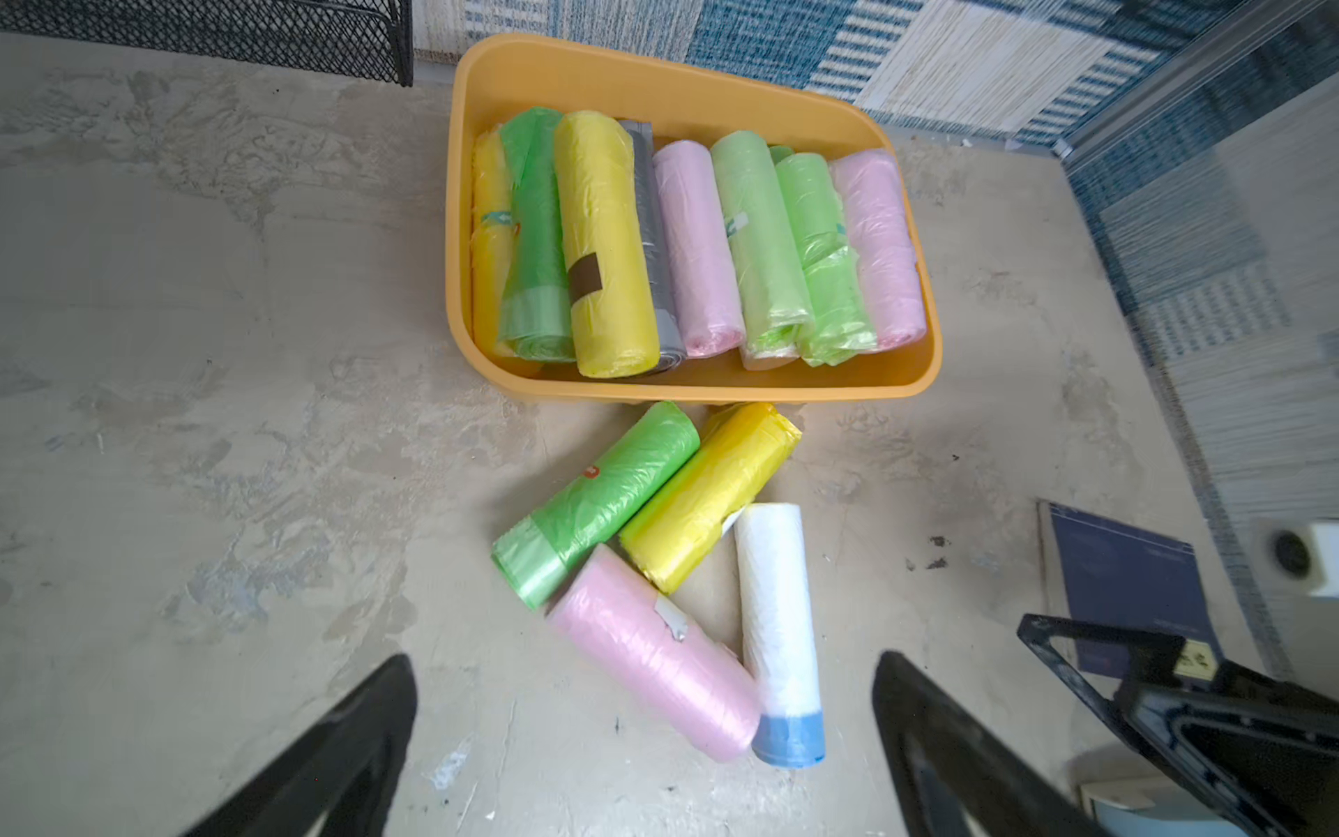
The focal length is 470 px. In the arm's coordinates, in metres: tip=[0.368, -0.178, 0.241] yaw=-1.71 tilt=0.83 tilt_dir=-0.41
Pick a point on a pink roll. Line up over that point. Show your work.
Pink roll: at (611, 614)
Going straight down, the gripper lands at: (557, 609)
Gap right in the image ≈ 0.029 m
Gap up in the image ≈ -0.003 m
Image right, in the arm's axes = (cos(yaw), sin(yaw)) = (cos(-1.71), sin(-1.71)) = (-0.139, -0.990)
Image up, in the arm's axes = (-sin(yaw), cos(yaw)) = (0.990, -0.139)
Move = gap right × image right + gap up × image up = 0.029 × (-0.139, -0.990) + (-0.003) × (0.990, -0.139) = (-0.007, -0.028) m
Goal = tip + move = (0.368, -0.178) + (-0.007, -0.028) = (0.361, -0.206) m
Length of the move = √((-0.007)² + (-0.028)²) = 0.029 m
Lined up before moving (within 0.02 m)? 0.029 ≥ 0.02, so no
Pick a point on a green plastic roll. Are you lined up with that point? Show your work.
Green plastic roll: at (546, 545)
Going straight down, the gripper lands at: (557, 609)
Gap right in the image ≈ -0.008 m
Gap up in the image ≈ 0.032 m
Image right, in the arm's axes = (cos(yaw), sin(yaw)) = (cos(-1.71), sin(-1.71)) = (-0.139, -0.990)
Image up, in the arm's axes = (-sin(yaw), cos(yaw)) = (0.990, -0.139)
Move = gap right × image right + gap up × image up = -0.008 × (-0.139, -0.990) + 0.032 × (0.990, -0.139) = (0.033, 0.003) m
Goal = tip + move = (0.368, -0.178) + (0.033, 0.003) = (0.401, -0.175) m
Length of the move = √(0.033² + 0.003²) = 0.033 m
Lined up (within 0.02 m)? 0.033 ≥ 0.02, so no
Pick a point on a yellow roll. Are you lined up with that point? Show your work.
Yellow roll: at (667, 538)
Going straight down, the gripper lands at: (557, 609)
Gap right in the image ≈ 0.065 m
Gap up in the image ≈ 0.036 m
Image right, in the arm's axes = (cos(yaw), sin(yaw)) = (cos(-1.71), sin(-1.71)) = (-0.139, -0.990)
Image up, in the arm's axes = (-sin(yaw), cos(yaw)) = (0.990, -0.139)
Move = gap right × image right + gap up × image up = 0.065 × (-0.139, -0.990) + 0.036 × (0.990, -0.139) = (0.027, -0.069) m
Goal = tip + move = (0.368, -0.178) + (0.027, -0.069) = (0.395, -0.247) m
Length of the move = √(0.027² + (-0.069)²) = 0.074 m
Lined up (within 0.02 m)? 0.074 ≥ 0.02, so no
